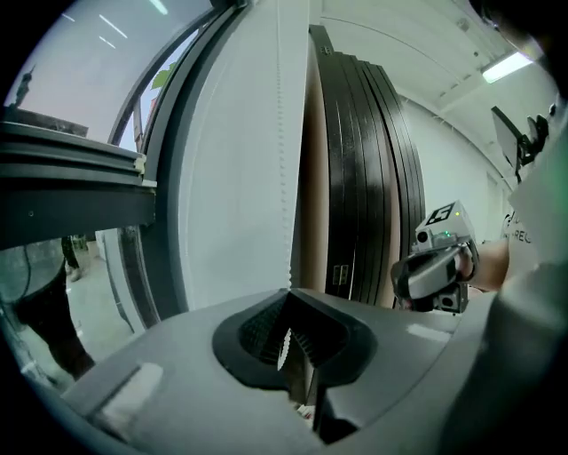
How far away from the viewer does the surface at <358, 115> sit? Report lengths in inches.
Looks like 12.9 inches.
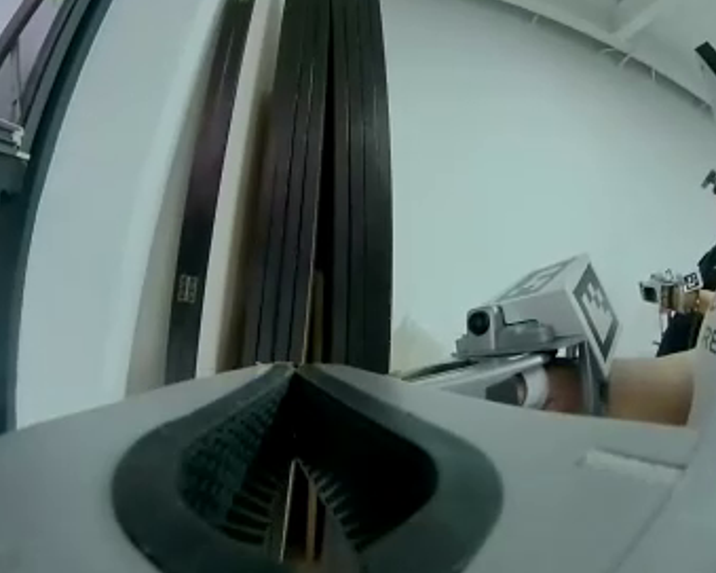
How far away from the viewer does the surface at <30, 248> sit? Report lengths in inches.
Looks like 17.1 inches.
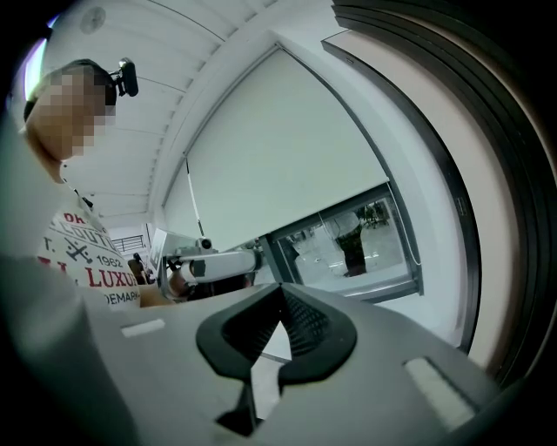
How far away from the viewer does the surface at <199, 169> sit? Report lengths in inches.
Looks like 50.9 inches.
